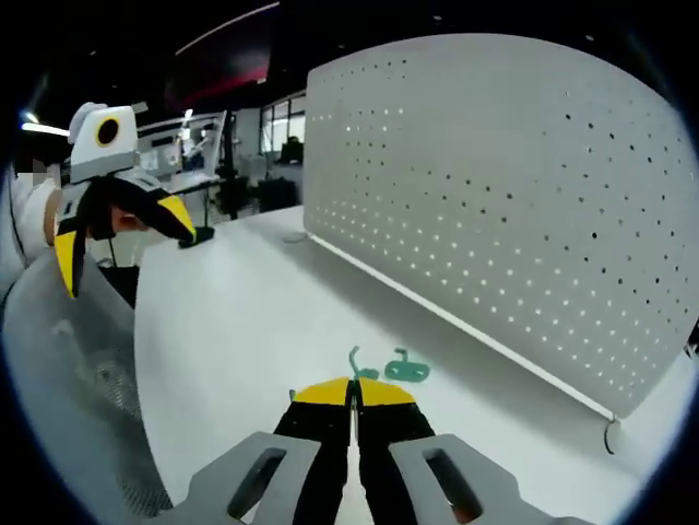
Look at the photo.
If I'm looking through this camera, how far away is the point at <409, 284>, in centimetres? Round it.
33

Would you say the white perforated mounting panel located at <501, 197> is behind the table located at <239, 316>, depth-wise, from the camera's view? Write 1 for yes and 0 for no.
0

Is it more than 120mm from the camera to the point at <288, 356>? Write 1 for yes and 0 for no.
1

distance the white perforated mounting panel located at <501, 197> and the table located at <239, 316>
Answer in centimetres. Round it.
34

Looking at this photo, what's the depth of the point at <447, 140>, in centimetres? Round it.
22

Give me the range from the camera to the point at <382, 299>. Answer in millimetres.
328

